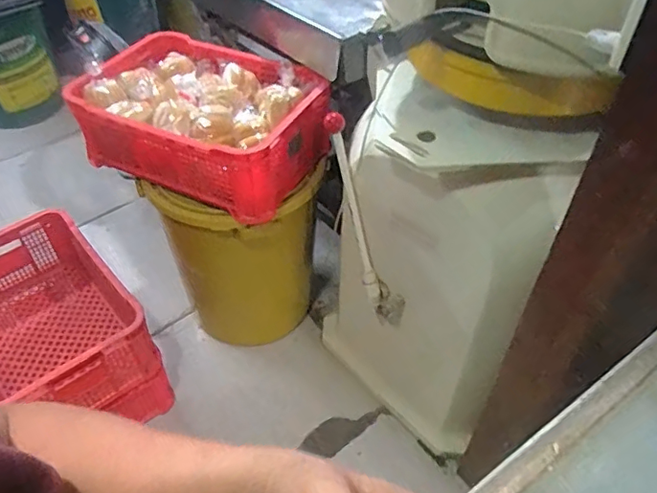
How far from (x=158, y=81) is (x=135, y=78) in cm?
7.3

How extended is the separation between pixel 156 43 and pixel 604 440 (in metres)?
1.221

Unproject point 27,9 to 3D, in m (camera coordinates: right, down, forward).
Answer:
(-1.056, -0.831, 1.797)

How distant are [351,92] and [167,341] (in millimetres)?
859

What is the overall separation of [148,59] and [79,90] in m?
0.204

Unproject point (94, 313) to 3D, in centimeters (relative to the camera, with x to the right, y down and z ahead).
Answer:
(-60.0, 17.1, 132.8)

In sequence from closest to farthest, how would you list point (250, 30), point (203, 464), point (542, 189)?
point (203, 464)
point (542, 189)
point (250, 30)

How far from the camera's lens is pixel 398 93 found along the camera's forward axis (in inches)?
36.54

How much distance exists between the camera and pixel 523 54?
722 mm

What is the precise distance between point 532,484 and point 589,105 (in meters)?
0.687

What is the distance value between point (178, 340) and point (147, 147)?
25.51 inches

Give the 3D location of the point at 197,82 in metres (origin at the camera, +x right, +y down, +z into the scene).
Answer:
(-0.286, -0.355, 1.142)

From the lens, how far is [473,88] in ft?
2.771

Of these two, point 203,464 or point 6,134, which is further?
point 6,134

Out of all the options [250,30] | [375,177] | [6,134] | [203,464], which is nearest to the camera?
[203,464]

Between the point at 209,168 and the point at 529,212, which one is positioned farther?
the point at 209,168

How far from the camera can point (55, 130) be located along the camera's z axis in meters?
2.081

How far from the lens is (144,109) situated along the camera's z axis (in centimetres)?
107.5

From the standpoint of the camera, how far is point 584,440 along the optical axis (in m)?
0.262

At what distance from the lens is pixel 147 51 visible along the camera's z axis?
1.219 m

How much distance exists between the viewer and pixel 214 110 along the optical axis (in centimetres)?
108.3

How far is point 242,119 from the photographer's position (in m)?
1.067

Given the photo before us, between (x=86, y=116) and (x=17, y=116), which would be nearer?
(x=86, y=116)
